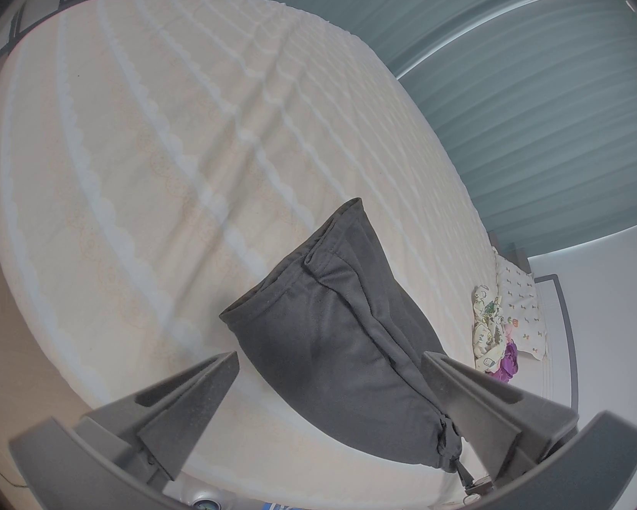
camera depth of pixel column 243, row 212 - 16.8 cm.
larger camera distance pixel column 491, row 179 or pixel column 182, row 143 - Pixel column 491, row 179.
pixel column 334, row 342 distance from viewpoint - 17.5 cm.
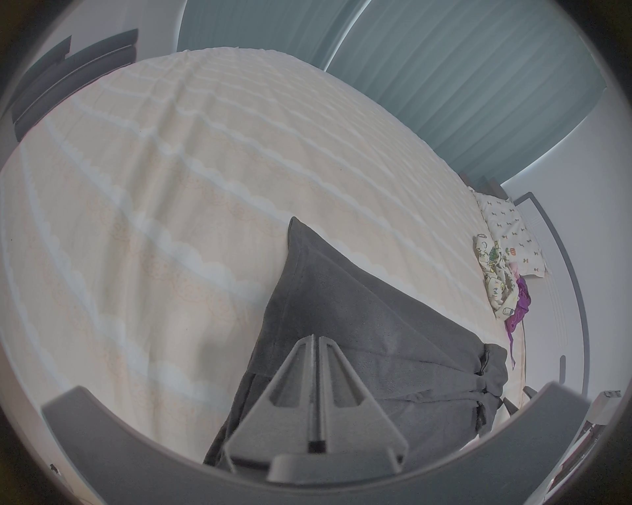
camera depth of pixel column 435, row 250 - 27.2 cm.
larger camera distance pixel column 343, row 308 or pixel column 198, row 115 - Pixel column 198, row 115.
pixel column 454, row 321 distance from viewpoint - 22.0 cm.
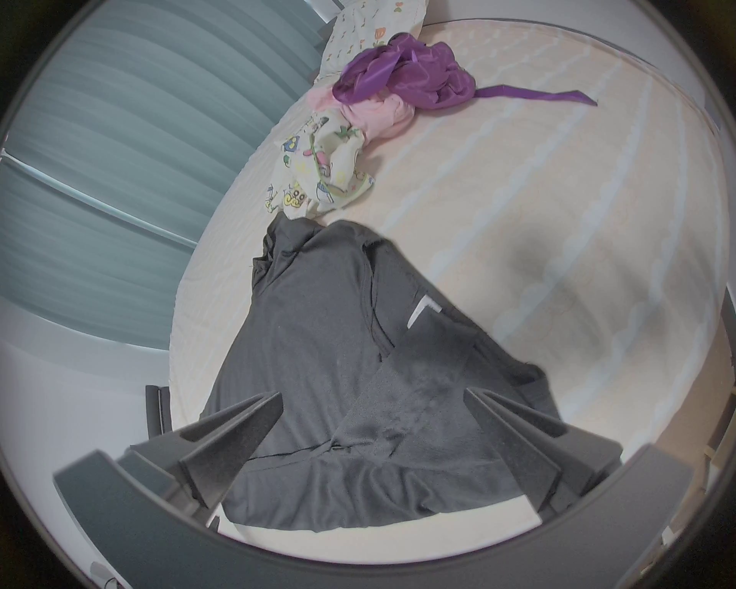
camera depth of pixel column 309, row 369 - 21.6 cm.
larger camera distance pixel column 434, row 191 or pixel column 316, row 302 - Pixel column 316, row 302.
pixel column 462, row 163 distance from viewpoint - 18.3 cm.
